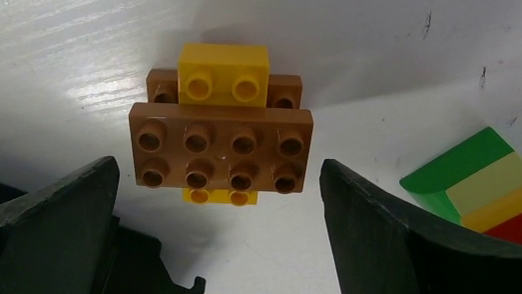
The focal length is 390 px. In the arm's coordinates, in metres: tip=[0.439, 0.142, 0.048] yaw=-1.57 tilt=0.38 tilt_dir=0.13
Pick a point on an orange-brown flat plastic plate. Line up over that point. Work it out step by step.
Orange-brown flat plastic plate: pixel (222, 146)
Where the gripper would land: (217, 167)
Error right in the image ~ 0.003 m
Error up in the image ~ 0.013 m
Image right, in the arm's axes = (cos(yaw), sin(yaw)) = (cos(-1.57), sin(-1.57)) = (0.001, -1.000)
Image up, in the arm's axes = (-sin(yaw), cos(yaw)) = (1.000, 0.001)
Move = error right * image right + error up * image up = 0.003 * (0.001, -1.000) + 0.013 * (1.000, 0.001) = (0.013, -0.003) m
New position = tip + move = (0.439, 0.142) + (0.013, -0.003) = (0.452, 0.139) m
Length of the move = sqrt(0.013**2 + (-0.003)**2) = 0.013 m
Lined up to begin with (within 0.02 m)? 0.013 < 0.02, so yes
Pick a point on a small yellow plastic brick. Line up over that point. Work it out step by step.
Small yellow plastic brick: pixel (224, 73)
Where the gripper would land: (217, 167)
Error right in the image ~ 0.003 m
Error up in the image ~ 0.037 m
Image right, in the arm's axes = (cos(yaw), sin(yaw)) = (cos(-1.57), sin(-1.57)) = (0.001, -1.000)
Image up, in the arm's axes = (-sin(yaw), cos(yaw)) = (1.000, 0.001)
Move = error right * image right + error up * image up = 0.003 * (0.001, -1.000) + 0.037 * (1.000, 0.001) = (0.037, -0.003) m
New position = tip + move = (0.439, 0.142) + (0.037, -0.003) = (0.476, 0.139) m
Length of the move = sqrt(0.037**2 + (-0.003)**2) = 0.037 m
Lined up to begin with (within 0.02 m)? 0.037 >= 0.02, so no
